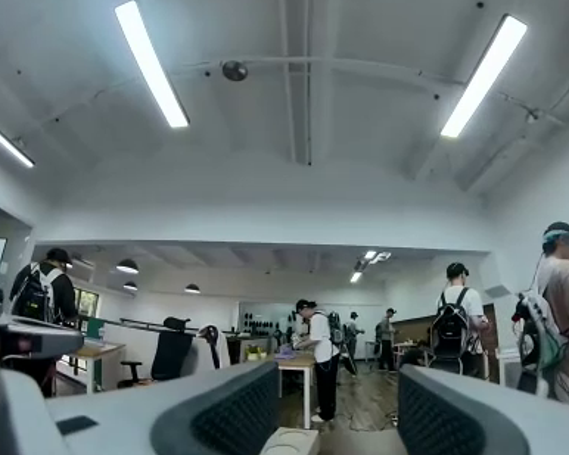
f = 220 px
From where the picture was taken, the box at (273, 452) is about 36.3 cm away.
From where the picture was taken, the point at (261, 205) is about 302.5 cm away.
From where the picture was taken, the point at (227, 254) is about 541.5 cm away.
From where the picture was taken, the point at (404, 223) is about 264.6 cm away.
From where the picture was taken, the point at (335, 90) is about 225.1 cm away.
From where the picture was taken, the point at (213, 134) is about 318.7 cm away.
